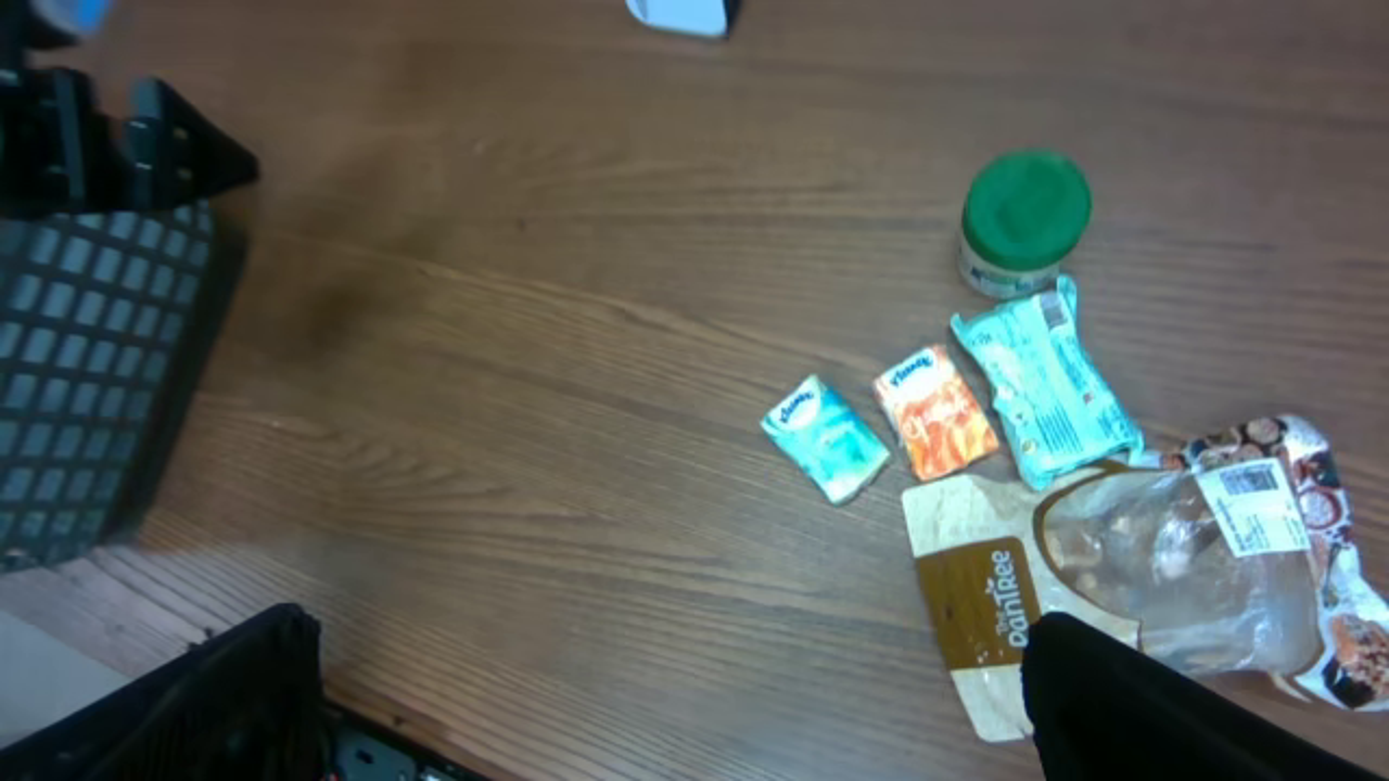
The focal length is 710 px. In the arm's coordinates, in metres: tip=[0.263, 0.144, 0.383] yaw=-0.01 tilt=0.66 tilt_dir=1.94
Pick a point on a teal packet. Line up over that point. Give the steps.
Teal packet: pixel (1068, 424)
Going straight down, the gripper lands at: (849, 541)
Offset right in the image ≈ 0.130 m
Offset up in the image ≈ 0.070 m
Image right, in the arm's axes = (cos(yaw), sin(yaw)) = (cos(-0.01), sin(-0.01)) = (1.000, -0.010)
Image up, in the arm's axes = (-sin(yaw), cos(yaw)) = (0.010, 1.000)
Move = offset right × image right + offset up × image up = 0.130 × (1.000, -0.010) + 0.070 × (0.010, 1.000) = (0.131, 0.069) m
New position = tip + move = (0.263, 0.144) + (0.131, 0.069) = (0.394, 0.213) m
Distance to move = √(0.131² + 0.069²) = 0.148 m
Lined up already (within 0.02 m)? 0.148 ≥ 0.02, so no
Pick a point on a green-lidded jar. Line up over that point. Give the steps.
Green-lidded jar: pixel (1025, 220)
Going straight down, the gripper lands at: (849, 541)
Offset right in the image ≈ 0.105 m
Offset up in the image ≈ 0.178 m
Image right, in the arm's axes = (cos(yaw), sin(yaw)) = (cos(-0.01), sin(-0.01)) = (1.000, -0.010)
Image up, in the arm's axes = (-sin(yaw), cos(yaw)) = (0.010, 1.000)
Move = offset right × image right + offset up × image up = 0.105 × (1.000, -0.010) + 0.178 × (0.010, 1.000) = (0.107, 0.177) m
New position = tip + move = (0.263, 0.144) + (0.107, 0.177) = (0.370, 0.321) m
Distance to move = √(0.107² + 0.177²) = 0.207 m
Lined up already (within 0.02 m)? 0.207 ≥ 0.02, so no
